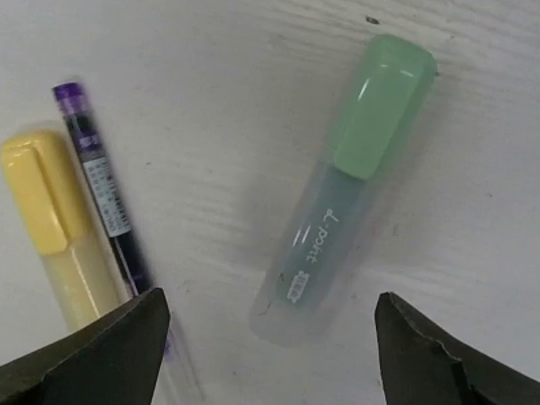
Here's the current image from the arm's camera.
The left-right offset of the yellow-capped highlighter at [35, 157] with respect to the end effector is 3.4 inches to the left.
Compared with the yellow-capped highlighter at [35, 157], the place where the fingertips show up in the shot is lower.
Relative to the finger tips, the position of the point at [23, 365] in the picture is lower.
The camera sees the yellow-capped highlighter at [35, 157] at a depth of 7.3 inches.
